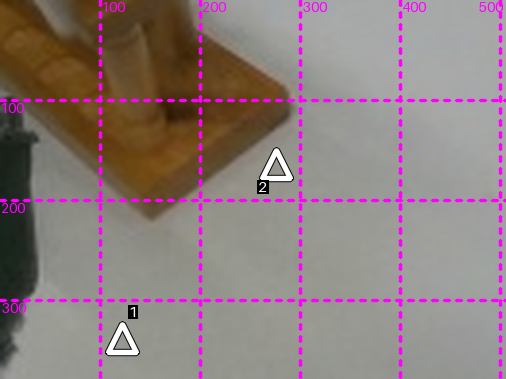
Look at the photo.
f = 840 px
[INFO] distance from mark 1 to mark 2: 3 inches
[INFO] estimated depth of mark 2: 12 inches
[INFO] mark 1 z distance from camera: 11 inches
